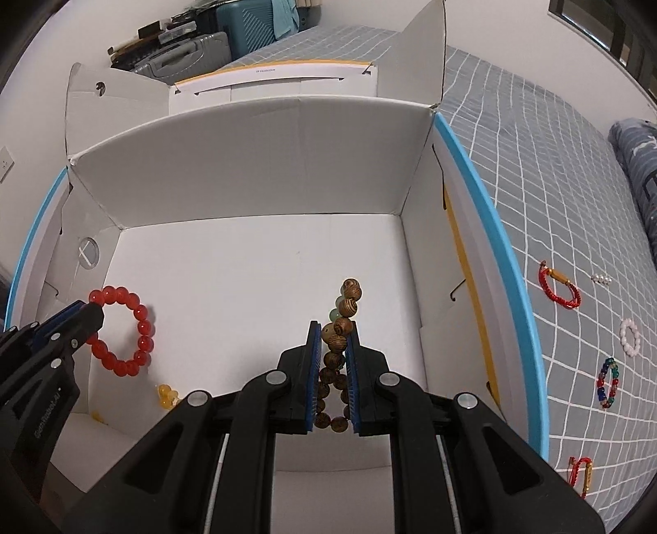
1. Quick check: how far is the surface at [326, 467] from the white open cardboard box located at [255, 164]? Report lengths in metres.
about 0.235 m
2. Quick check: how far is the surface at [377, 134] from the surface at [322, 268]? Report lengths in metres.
about 0.116 m
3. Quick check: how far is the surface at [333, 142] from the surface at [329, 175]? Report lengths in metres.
about 0.033 m
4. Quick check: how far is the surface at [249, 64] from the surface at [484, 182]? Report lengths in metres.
about 0.728 m
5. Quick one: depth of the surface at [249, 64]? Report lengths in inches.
about 21.6 in
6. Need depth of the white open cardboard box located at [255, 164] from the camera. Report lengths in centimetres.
about 18.1 cm
